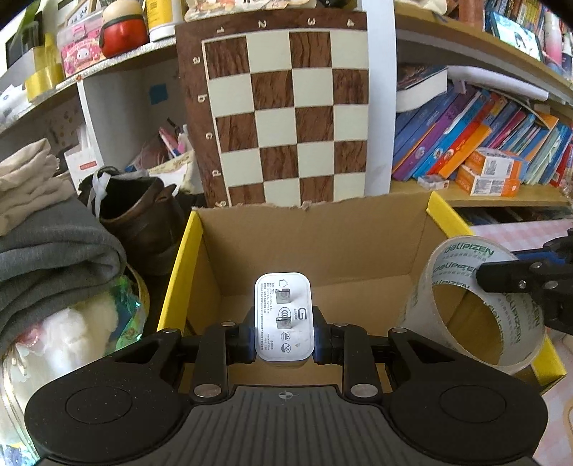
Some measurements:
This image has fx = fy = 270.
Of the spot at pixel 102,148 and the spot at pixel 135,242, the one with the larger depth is the spot at pixel 102,148.
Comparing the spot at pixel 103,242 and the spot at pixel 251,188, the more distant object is the spot at pixel 251,188.
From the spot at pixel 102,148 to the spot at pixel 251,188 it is 31.6 centimeters.
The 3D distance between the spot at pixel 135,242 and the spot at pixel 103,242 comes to 5.5 centimeters.
